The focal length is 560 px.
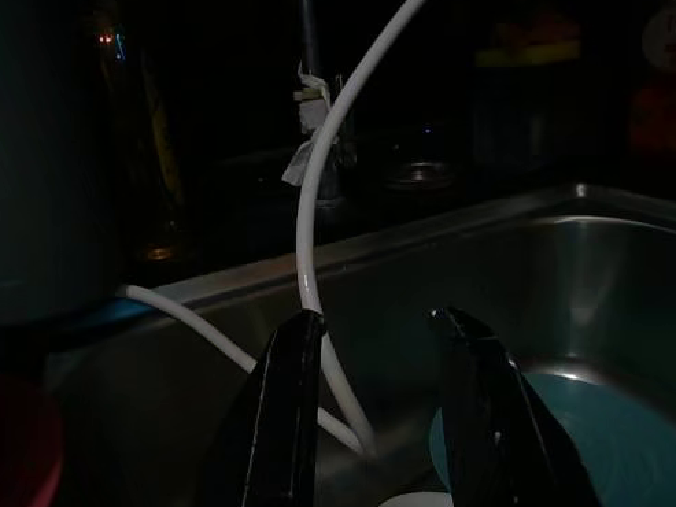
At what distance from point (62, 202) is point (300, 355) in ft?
1.05

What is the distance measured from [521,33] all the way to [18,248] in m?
0.47

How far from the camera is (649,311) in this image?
514 millimetres

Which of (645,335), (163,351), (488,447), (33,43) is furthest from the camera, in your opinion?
(645,335)

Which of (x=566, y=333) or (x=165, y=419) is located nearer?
(x=165, y=419)

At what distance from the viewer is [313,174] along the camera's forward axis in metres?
0.36

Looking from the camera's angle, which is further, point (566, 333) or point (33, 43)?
point (566, 333)

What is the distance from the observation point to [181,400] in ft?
1.42

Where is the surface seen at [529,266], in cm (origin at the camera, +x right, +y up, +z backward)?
(18.2, -1.2, -54.5)

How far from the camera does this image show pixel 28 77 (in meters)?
0.33

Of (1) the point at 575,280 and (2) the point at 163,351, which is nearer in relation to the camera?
(2) the point at 163,351

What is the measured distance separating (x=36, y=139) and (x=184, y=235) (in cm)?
14.2

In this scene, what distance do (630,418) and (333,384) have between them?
0.34 metres

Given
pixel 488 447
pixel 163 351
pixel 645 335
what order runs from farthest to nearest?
pixel 645 335 → pixel 163 351 → pixel 488 447

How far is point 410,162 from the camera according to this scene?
1.940 feet

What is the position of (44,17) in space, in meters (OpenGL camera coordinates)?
(-0.171, 0.137, -0.334)

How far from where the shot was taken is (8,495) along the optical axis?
219 millimetres

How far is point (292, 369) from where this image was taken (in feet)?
0.28

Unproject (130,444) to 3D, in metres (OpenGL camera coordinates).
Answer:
(-0.146, -0.135, -0.401)

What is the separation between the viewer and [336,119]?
0.38 meters

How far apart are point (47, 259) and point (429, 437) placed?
13.79 inches

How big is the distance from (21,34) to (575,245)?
47.3 centimetres

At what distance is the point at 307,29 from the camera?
0.47m
